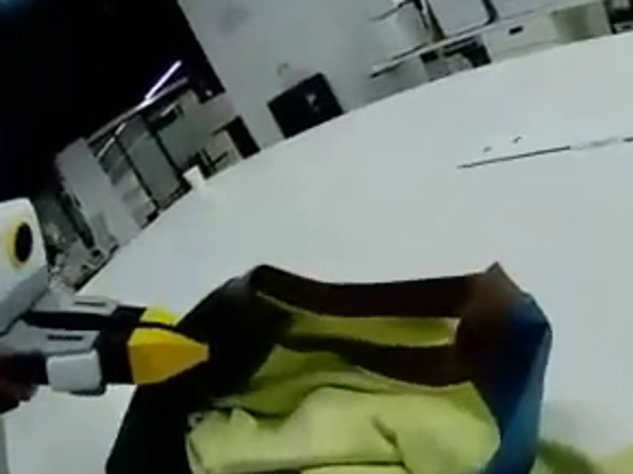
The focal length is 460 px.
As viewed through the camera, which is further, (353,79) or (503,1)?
(353,79)

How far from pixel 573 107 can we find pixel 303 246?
35.2cm

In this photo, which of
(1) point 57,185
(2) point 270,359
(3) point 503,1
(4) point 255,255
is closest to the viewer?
(2) point 270,359

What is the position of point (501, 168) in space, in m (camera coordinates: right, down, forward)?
(0.174, -0.069, 0.412)

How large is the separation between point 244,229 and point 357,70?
2.255 m

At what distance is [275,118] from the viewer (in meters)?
2.806

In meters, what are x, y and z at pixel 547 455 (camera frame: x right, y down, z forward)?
(0.083, 0.082, 0.141)

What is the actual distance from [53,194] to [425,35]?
4980 mm

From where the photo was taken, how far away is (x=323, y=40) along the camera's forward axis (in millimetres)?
2673

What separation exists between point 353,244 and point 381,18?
235.8 cm

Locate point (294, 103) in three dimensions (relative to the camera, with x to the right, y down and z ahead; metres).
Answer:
(-0.158, -0.803, 2.698)

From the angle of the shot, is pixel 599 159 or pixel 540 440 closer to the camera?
pixel 540 440

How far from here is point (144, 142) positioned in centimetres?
602.7

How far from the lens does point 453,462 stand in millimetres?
143

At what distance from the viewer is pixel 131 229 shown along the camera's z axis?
5822 mm

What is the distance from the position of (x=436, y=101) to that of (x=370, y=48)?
2037 millimetres

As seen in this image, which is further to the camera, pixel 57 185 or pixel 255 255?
pixel 57 185

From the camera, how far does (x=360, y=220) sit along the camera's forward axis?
1.597 ft

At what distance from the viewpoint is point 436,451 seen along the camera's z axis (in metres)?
0.148

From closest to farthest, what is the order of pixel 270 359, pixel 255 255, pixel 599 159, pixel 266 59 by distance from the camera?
pixel 270 359 < pixel 599 159 < pixel 255 255 < pixel 266 59

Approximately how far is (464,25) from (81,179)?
5169mm

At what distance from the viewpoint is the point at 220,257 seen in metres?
0.677

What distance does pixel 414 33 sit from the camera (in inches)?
94.75
